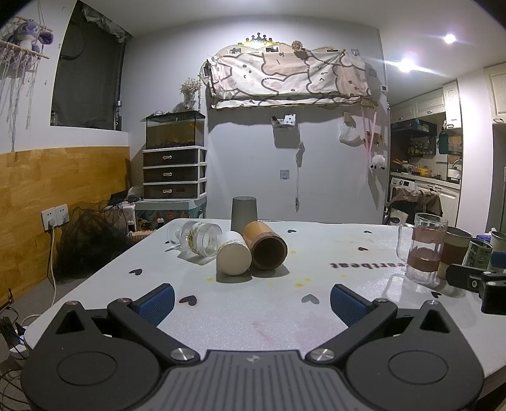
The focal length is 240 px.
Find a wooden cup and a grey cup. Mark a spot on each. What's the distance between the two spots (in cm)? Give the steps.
Wooden cup: at (265, 245), depth ≈ 47.4 cm
Grey cup: at (243, 209), depth ≈ 56.6 cm
Difference in the image plane ≈ 9.2 cm
Depth difference = 56.6 - 47.4 = 9.2 cm
Straight-line distance = sqrt(difference in the image plane^2 + depth difference^2) = sqrt(9.2^2 + 9.2^2) = 13.0 cm
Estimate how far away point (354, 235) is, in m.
0.658
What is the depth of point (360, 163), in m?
1.244
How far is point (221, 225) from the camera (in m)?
0.744
